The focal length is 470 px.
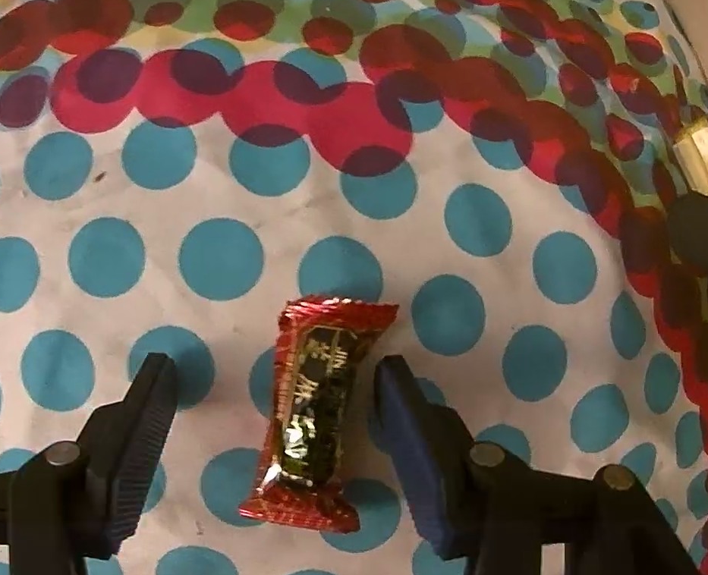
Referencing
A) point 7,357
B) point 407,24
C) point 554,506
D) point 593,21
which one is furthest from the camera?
point 593,21

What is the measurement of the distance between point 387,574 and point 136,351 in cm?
10.1

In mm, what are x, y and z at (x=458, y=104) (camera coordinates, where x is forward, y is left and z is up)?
(150, -38, 62)

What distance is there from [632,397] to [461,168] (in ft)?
0.34

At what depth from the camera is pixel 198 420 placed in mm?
120

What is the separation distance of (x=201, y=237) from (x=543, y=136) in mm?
123

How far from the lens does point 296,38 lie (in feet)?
0.47

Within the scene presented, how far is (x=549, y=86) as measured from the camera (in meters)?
0.16

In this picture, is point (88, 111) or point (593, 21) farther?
point (593, 21)

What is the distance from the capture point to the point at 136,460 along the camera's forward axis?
0.263 feet

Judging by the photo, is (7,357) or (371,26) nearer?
(7,357)

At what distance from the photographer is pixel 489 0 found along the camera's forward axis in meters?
0.17

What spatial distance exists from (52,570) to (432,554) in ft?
0.37

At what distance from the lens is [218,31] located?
0.14 metres

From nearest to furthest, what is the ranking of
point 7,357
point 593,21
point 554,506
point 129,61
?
point 554,506, point 7,357, point 129,61, point 593,21

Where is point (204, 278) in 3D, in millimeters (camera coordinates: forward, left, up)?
(126, 42, 2)

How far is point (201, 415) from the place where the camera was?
0.396ft

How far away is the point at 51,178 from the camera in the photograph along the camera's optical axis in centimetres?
12.0

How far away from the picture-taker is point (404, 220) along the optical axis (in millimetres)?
140

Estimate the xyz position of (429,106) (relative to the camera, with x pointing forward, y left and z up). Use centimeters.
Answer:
(14.8, -2.7, 6.0)

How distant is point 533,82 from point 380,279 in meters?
0.10

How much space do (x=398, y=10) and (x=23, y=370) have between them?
0.18 metres
